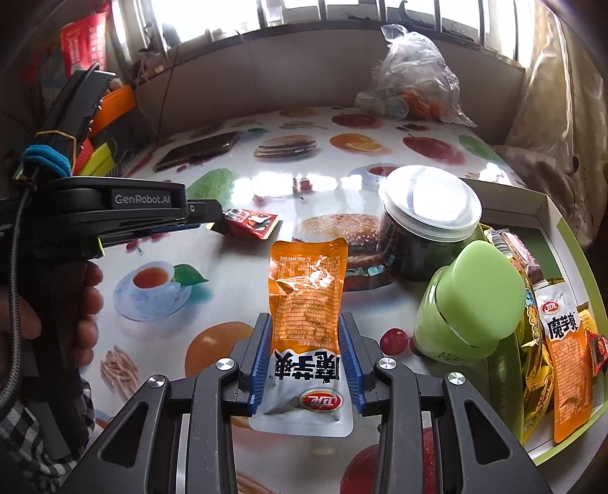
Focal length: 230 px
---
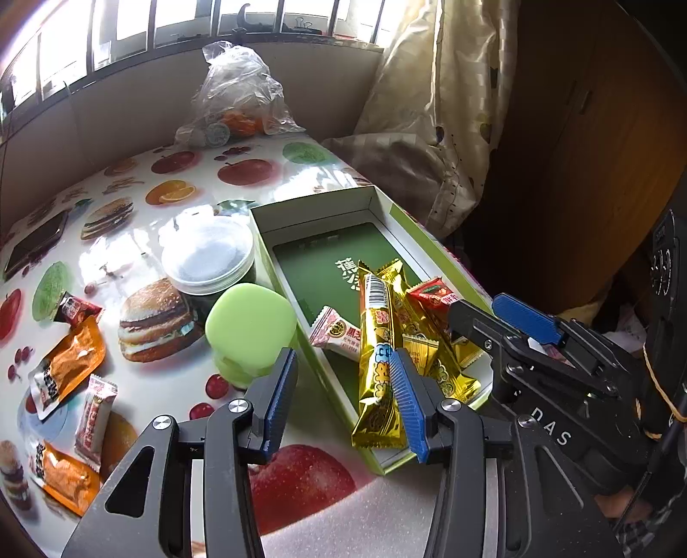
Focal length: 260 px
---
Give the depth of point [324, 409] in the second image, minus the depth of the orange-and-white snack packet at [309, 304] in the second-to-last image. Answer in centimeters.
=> 4.7
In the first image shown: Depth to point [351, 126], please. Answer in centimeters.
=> 35.1
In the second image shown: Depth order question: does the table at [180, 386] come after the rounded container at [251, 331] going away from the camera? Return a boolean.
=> true
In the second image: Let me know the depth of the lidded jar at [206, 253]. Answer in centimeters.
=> 16.3
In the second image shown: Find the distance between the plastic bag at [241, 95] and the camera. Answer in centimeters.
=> 32.6
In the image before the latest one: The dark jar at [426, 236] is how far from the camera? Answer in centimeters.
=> 12.0
